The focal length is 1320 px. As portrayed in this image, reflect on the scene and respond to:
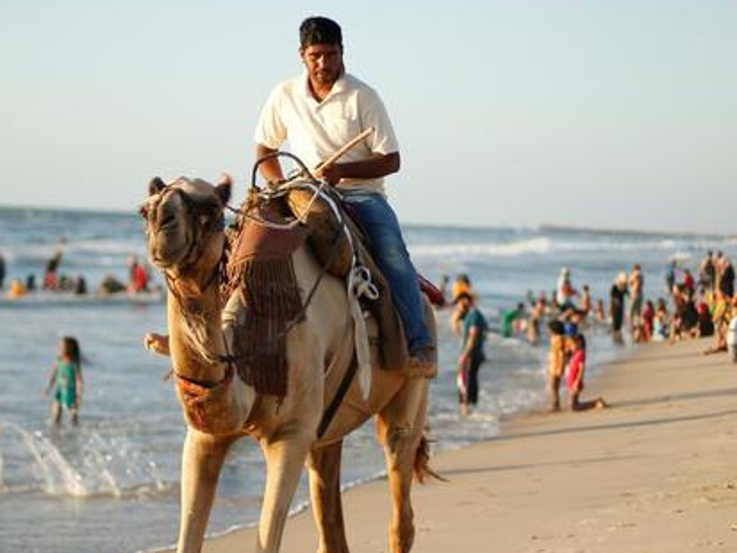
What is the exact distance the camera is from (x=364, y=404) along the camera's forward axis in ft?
23.6

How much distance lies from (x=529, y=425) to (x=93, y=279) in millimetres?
51605

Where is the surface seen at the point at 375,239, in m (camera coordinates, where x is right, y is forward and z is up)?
(0.04, 7.46, 0.21)

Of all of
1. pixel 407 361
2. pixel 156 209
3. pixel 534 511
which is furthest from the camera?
pixel 534 511

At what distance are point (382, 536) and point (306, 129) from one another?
539cm

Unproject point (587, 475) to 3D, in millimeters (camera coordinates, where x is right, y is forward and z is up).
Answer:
(2473, 15006, -2250)

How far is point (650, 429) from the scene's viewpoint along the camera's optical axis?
63.0 feet

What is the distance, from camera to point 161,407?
75.6 ft

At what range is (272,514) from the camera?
6.16 metres

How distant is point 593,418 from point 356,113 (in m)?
14.9

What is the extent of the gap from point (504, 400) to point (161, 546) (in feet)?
47.4

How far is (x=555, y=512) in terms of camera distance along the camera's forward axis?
12.4m

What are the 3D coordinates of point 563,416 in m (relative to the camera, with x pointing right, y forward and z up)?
(3.25, 22.28, -2.35)

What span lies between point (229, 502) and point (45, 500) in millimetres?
2025

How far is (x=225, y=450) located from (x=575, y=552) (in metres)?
4.61

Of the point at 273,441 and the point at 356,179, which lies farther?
the point at 356,179

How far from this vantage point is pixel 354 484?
1541cm

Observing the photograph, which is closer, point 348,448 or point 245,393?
point 245,393

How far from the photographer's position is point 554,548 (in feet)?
34.2

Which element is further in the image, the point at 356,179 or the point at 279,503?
the point at 356,179

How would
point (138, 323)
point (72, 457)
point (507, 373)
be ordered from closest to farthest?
point (72, 457) < point (507, 373) < point (138, 323)

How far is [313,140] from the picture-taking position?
7359 mm

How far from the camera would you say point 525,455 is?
17.4 m
